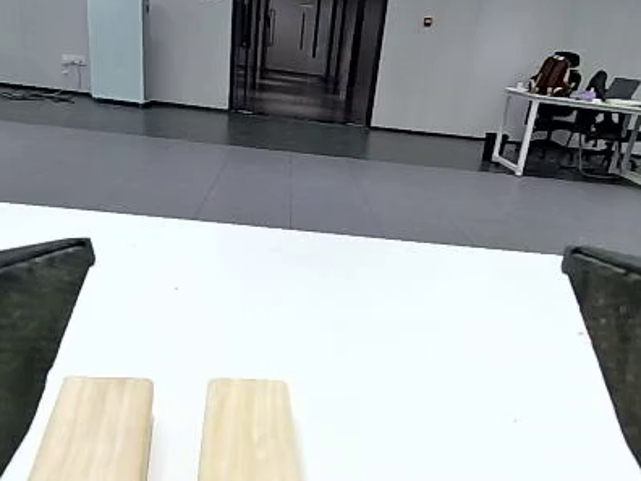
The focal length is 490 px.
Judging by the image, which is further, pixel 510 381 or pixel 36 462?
pixel 510 381

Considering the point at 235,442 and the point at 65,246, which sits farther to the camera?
the point at 235,442

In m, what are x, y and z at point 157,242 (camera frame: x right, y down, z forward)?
(-0.133, 0.001, 0.405)

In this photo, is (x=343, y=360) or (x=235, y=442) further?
(x=343, y=360)

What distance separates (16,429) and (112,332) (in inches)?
8.50

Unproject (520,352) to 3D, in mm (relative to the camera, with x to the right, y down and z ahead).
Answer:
(126, 70, 310)

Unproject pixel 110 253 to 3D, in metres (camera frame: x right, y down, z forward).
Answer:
(-0.158, 0.009, 0.376)

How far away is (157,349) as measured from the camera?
0.271 metres

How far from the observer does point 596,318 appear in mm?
86

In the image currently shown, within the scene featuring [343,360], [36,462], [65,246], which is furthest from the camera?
[343,360]

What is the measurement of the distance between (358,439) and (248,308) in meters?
0.125

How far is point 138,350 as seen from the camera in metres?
0.267

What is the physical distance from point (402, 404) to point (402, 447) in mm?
31

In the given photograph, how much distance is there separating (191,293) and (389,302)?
0.137 metres

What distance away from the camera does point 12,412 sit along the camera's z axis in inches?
3.00

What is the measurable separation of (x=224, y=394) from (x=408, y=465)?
0.084 m

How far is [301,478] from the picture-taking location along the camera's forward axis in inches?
7.12

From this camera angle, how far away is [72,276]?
9.2 centimetres

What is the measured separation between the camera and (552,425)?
250mm

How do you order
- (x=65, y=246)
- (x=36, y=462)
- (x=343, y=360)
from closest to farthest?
(x=65, y=246)
(x=36, y=462)
(x=343, y=360)

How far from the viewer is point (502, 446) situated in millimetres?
232

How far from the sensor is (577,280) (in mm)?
92
